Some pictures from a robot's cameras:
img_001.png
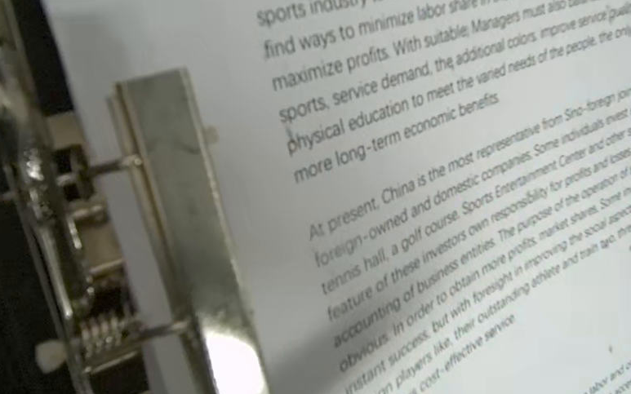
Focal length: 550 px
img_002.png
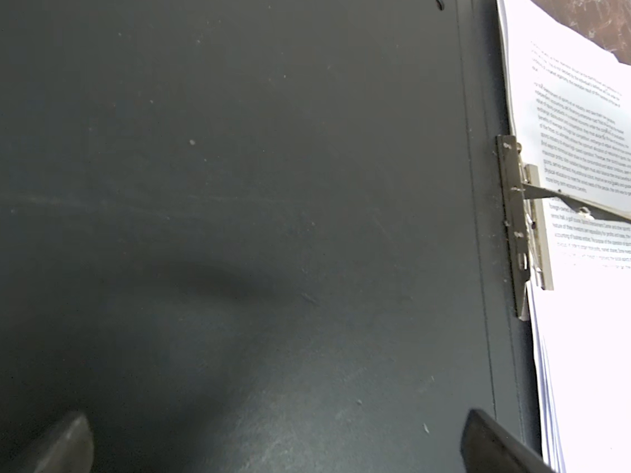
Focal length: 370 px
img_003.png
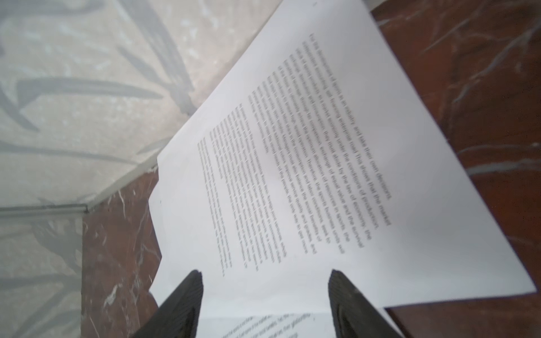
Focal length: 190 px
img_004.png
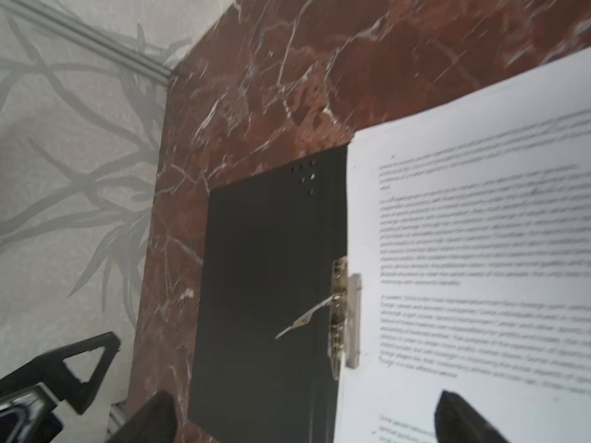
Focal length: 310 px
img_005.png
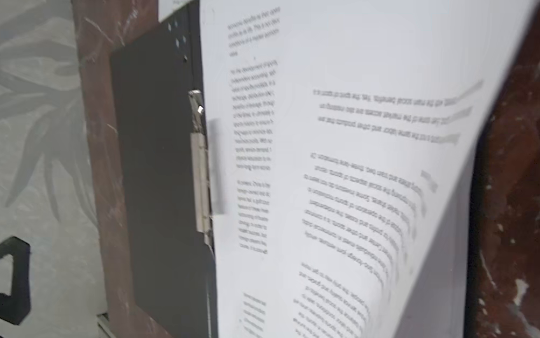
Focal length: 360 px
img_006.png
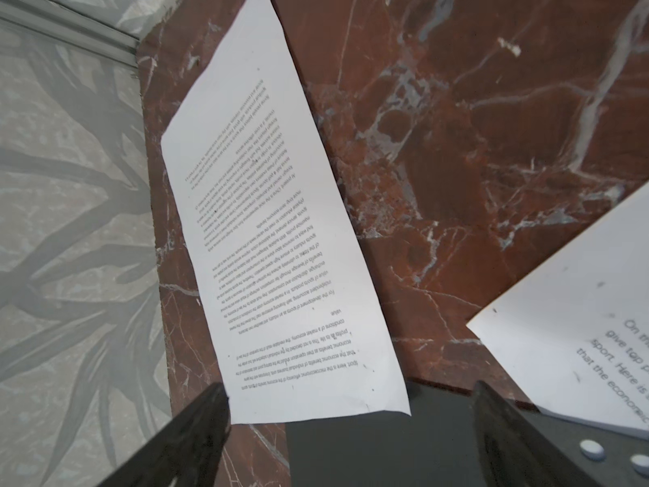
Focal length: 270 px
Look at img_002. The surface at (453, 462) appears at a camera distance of 172 millimeters.
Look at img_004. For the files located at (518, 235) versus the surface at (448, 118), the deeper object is the surface at (448, 118).
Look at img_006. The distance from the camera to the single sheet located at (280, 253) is 217 millimeters.
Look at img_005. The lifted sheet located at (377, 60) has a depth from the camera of 170 millimeters.
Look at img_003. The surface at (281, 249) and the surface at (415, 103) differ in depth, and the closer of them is the surface at (415, 103).
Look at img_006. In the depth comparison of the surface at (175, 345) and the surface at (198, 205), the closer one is the surface at (198, 205).
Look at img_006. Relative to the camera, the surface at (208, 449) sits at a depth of 87 millimeters.
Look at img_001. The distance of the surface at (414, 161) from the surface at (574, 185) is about 57 millimeters.
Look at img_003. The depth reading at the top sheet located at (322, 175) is 142 millimeters.
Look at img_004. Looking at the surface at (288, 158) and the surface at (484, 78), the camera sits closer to the surface at (484, 78).
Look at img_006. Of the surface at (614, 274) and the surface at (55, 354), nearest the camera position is the surface at (614, 274).
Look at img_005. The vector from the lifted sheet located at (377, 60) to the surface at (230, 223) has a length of 171 millimeters.
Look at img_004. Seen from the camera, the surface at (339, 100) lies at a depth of 323 millimeters.
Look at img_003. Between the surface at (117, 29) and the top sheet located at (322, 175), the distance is 188 millimeters.
